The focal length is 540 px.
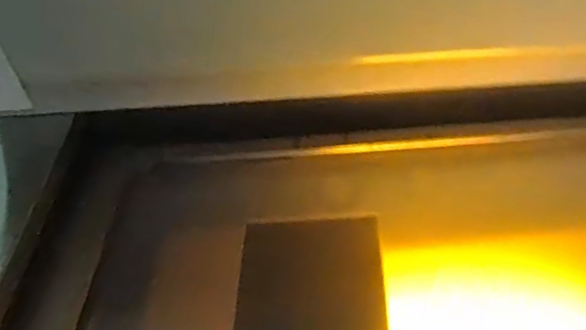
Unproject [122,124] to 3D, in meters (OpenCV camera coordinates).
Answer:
(-0.311, -0.078, 1.110)

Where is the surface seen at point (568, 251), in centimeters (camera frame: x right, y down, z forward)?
(57.7, 18.2, 105.2)

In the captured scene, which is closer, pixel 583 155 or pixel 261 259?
pixel 261 259

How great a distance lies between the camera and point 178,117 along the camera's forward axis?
3.851 feet

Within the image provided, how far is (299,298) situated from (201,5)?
530 mm

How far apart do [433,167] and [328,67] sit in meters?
0.305

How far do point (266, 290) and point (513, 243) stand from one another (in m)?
0.534

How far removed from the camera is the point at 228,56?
42.60 inches

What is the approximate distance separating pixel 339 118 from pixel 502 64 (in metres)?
0.403

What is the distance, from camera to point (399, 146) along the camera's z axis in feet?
3.715

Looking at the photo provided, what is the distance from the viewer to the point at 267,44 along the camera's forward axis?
107.7cm

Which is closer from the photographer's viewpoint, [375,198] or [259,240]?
[259,240]

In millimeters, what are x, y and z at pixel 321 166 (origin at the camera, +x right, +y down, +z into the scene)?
(64, 4, 1090)

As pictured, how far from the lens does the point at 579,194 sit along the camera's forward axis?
1.047 meters

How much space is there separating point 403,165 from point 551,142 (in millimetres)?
320

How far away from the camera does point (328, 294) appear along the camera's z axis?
919 millimetres

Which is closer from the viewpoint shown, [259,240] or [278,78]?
[259,240]

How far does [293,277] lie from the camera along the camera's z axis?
36.84 inches

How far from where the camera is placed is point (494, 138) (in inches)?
44.20

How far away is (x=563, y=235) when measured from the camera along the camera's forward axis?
105.9 cm

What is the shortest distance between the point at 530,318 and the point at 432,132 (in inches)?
17.77
